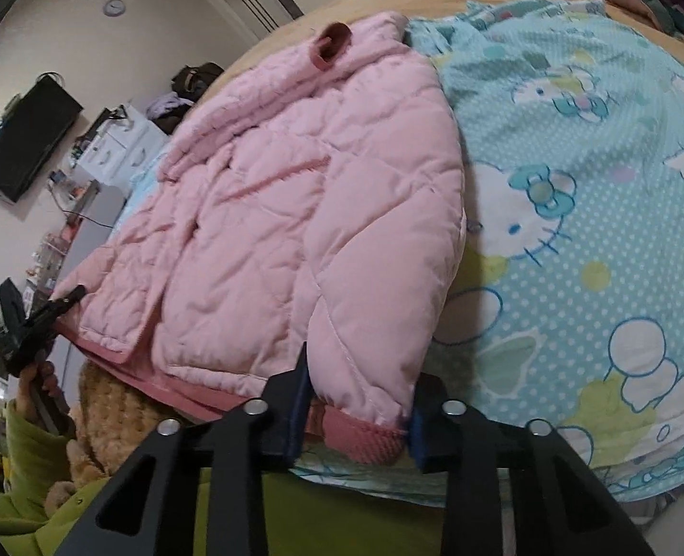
what is distance of point (x=581, y=436) to the camera
Answer in m.
I'd say 0.083 m.
Which sits closer to the camera, point (x=354, y=46) or point (x=410, y=340), in this frame?
Point (x=410, y=340).
What distance separates point (x=224, y=386) from the camera, in m?
0.165 m from the camera.
how far apart point (x=395, y=336) and point (x=270, y=163)
Answer in m.
Best guess: 0.249 m.
I'd like the distance from the camera to point (x=270, y=163). Answer in m.
Approximately 0.280 m.
So how far away from us is point (x=395, y=336) in this picture, in m?
Close to 0.093 m.
How much distance separates the camera from point (x=254, y=285), in m?
It's about 0.189 m away.
